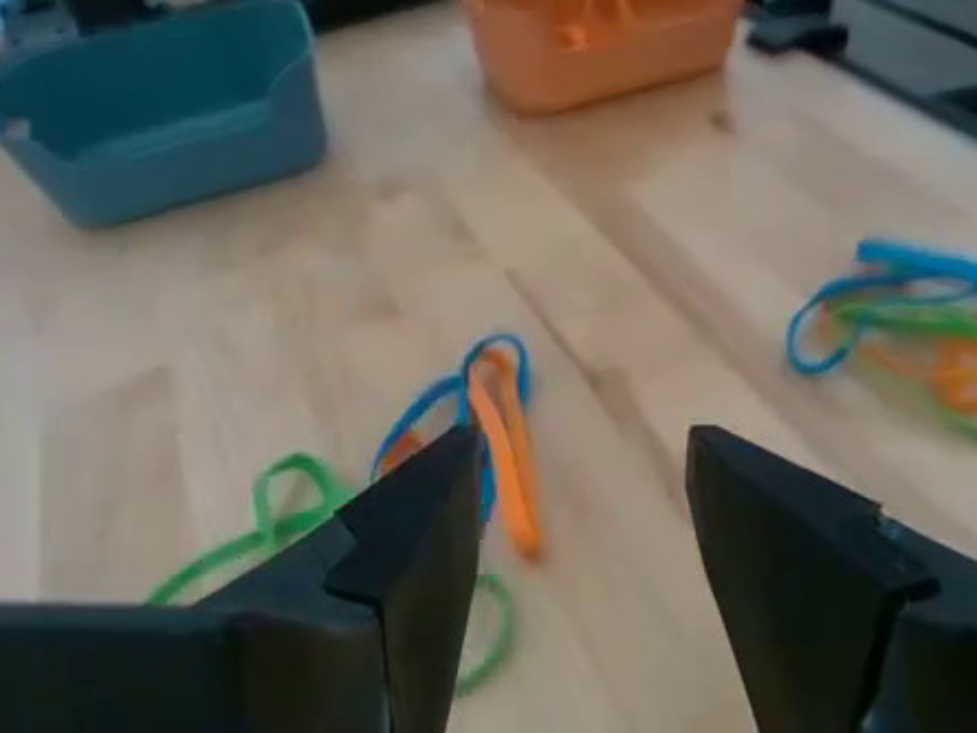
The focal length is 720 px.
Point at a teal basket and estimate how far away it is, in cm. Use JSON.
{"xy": [155, 115], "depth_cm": 40.2}
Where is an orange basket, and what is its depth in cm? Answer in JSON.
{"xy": [599, 16], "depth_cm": 44.3}
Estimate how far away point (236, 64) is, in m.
0.398
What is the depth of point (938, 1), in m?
2.269
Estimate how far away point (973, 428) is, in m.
0.227
